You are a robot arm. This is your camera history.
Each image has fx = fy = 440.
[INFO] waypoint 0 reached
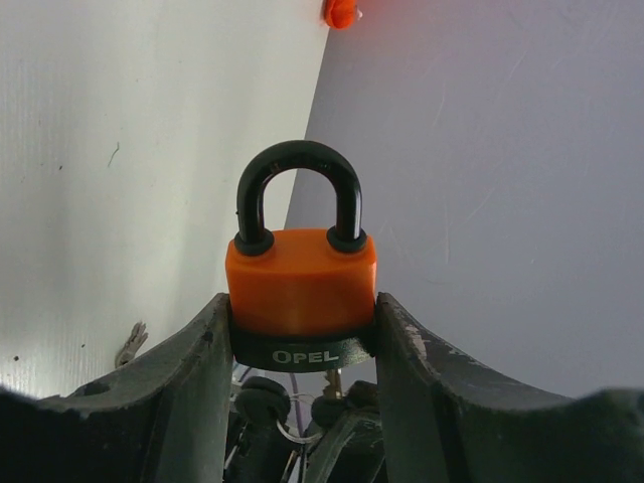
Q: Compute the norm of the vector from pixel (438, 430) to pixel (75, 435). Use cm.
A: Approximately 5.1 cm.
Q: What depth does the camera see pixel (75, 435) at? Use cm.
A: About 4.5 cm from the camera.
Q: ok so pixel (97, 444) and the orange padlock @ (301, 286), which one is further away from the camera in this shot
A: The orange padlock @ (301, 286) is farther.
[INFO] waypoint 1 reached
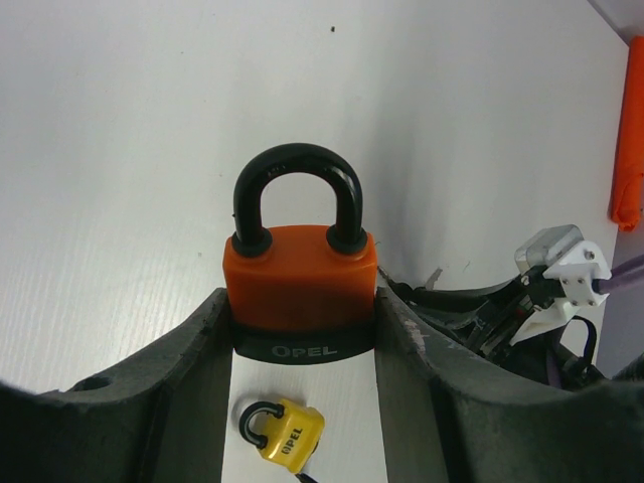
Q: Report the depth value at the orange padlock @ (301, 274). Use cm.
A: I'd say 12.0 cm.
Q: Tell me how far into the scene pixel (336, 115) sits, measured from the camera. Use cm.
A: 36.6 cm or so.
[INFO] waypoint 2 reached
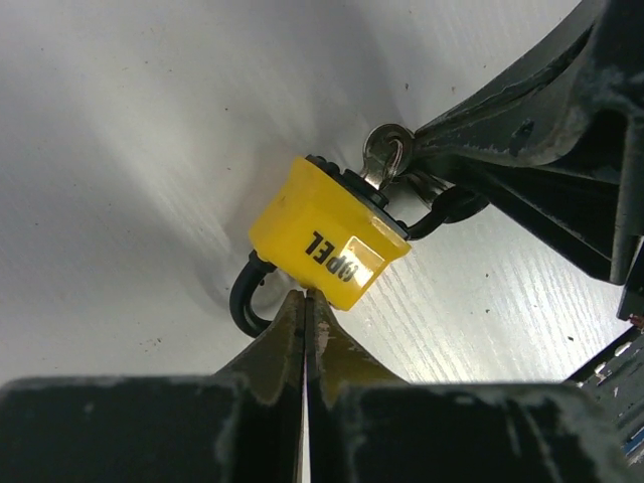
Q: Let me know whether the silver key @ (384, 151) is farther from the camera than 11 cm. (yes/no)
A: Yes
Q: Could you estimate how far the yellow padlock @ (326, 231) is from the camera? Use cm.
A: 13.8 cm, roughly.
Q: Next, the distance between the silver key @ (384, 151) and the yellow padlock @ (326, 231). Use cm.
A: roughly 4.1 cm
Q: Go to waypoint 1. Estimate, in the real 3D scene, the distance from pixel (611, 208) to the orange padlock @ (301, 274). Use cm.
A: Estimated: 72.5 cm.
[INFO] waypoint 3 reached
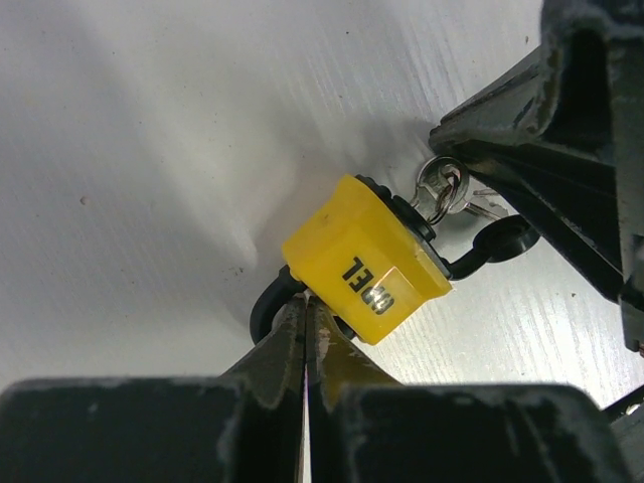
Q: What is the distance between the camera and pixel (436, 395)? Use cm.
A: I'd estimate 3.4 cm.
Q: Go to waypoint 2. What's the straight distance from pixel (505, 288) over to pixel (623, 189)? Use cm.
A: Straight line: 13.8 cm.
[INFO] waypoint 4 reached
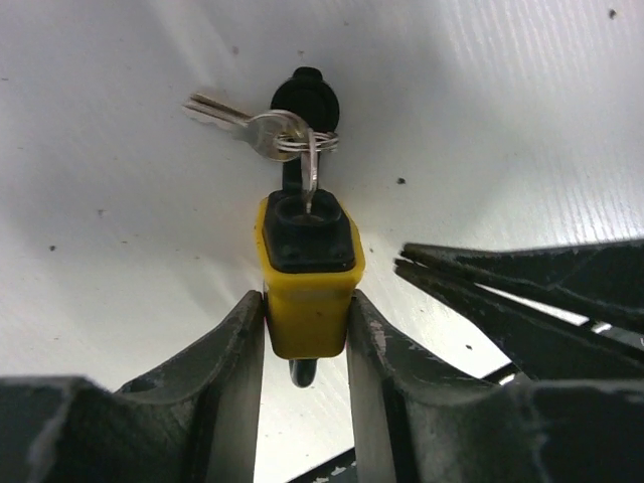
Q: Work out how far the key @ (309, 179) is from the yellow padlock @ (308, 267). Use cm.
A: About 2.8 cm, straight-line.
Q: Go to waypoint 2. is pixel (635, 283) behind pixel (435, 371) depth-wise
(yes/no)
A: No
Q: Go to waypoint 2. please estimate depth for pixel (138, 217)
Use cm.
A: The camera is 14.7 cm from pixel (138, 217).
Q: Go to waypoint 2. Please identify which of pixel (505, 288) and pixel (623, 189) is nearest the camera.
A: Going with pixel (623, 189).
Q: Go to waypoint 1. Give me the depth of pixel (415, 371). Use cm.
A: Somewhere near 8.4 cm.
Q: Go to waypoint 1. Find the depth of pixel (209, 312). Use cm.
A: Roughly 11.9 cm.
